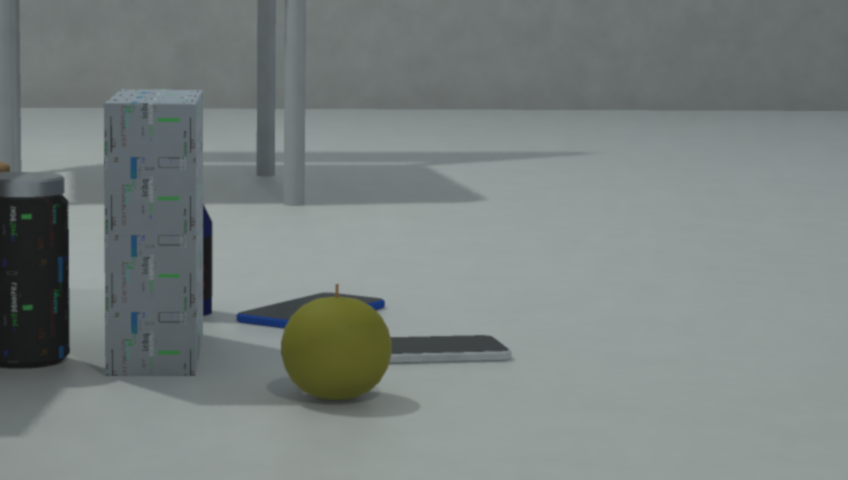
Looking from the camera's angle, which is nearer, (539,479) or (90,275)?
(539,479)

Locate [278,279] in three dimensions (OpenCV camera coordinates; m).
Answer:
(-0.147, 0.040, 1.975)

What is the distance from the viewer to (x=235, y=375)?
1.501 meters

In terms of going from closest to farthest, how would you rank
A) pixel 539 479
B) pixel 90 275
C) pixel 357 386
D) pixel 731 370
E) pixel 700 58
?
pixel 539 479
pixel 357 386
pixel 731 370
pixel 90 275
pixel 700 58

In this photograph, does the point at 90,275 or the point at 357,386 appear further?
the point at 90,275

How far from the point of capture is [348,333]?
138.6 centimetres

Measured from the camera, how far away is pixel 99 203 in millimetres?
2593

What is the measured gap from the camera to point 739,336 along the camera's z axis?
170.0 cm

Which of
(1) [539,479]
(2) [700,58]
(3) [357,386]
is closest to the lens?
(1) [539,479]

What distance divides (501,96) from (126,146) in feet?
10.209

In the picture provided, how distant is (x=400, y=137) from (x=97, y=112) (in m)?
0.852

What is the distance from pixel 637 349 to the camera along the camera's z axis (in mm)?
1633

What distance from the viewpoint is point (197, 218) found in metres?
1.518

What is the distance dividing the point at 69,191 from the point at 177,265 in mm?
1285

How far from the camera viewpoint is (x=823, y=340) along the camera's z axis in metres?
1.688

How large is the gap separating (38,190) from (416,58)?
9.953ft

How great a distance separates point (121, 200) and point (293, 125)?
1122 millimetres

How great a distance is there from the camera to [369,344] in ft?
4.567

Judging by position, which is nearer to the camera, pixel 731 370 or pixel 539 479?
pixel 539 479

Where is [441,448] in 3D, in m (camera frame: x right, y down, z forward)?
(0.011, 0.137, 1.280)

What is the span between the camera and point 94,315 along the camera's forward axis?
1752 mm

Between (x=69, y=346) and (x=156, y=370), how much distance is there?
0.094 meters

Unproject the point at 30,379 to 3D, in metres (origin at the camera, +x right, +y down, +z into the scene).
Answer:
(-0.297, 0.105, 1.475)
